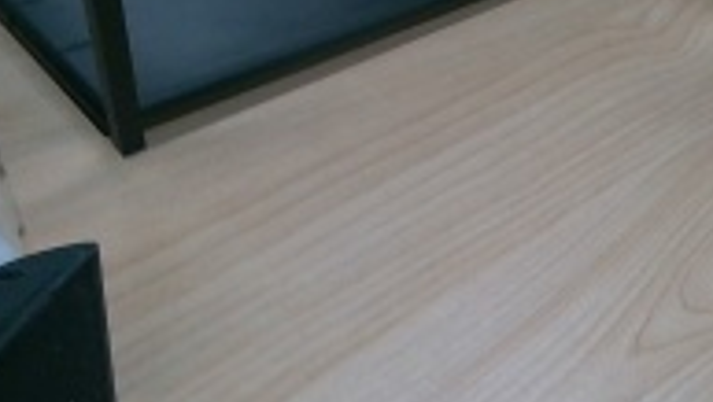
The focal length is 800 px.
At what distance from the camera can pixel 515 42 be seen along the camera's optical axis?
0.380 m

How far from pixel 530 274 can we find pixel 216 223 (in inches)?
4.35

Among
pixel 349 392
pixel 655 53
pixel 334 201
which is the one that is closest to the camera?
pixel 349 392

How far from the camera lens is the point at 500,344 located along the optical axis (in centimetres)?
25.1

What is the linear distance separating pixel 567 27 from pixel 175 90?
0.644 ft

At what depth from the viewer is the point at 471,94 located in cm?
34.8

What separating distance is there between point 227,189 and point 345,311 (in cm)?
7.0

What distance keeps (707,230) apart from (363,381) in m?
0.147

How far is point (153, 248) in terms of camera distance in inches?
10.70

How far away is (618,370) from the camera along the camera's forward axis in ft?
0.808

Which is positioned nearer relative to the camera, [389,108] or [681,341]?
[681,341]

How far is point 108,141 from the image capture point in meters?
0.310

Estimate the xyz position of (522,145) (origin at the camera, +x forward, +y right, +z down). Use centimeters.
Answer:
(32.5, 6.8, -2.2)

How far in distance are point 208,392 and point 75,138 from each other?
0.423 ft

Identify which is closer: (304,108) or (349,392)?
(349,392)

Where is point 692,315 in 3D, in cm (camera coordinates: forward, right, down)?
(26.5, 11.3, 3.9)

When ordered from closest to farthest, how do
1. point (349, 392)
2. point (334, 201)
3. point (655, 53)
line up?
point (349, 392)
point (334, 201)
point (655, 53)

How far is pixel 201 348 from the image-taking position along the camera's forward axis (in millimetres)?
243

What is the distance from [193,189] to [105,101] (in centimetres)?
4.4

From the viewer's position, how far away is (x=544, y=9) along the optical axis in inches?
15.96

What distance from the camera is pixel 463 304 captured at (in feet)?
0.860

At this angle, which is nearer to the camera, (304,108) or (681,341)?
(681,341)

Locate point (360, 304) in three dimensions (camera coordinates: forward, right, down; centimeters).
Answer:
(26.0, 0.1, 3.4)
